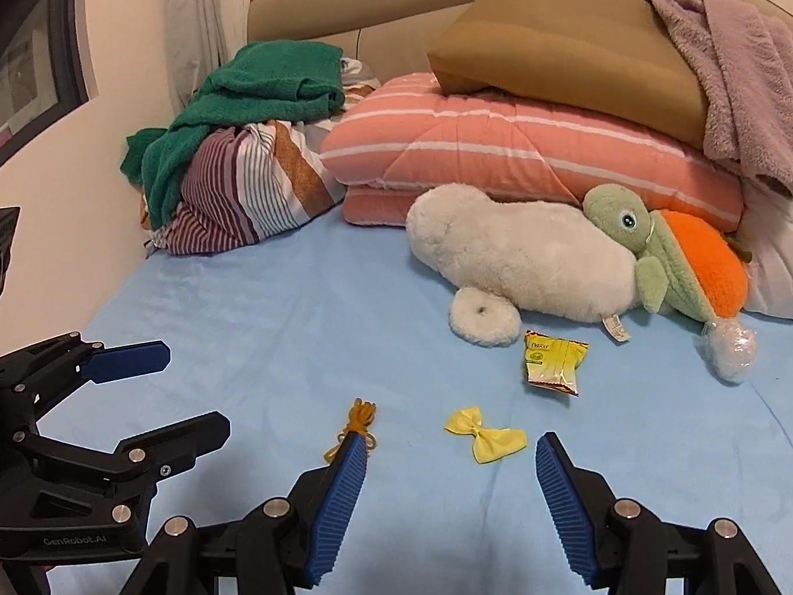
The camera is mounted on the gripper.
Input: Suppose someone at the camera is told the plastic ball is rightward of the bow. Were they told the truth?
Output: yes
Input: Suppose a fan blew on the plastic ball from the side that faces the centre of the picture. Which way would it get pushed, left or right?
Output: right
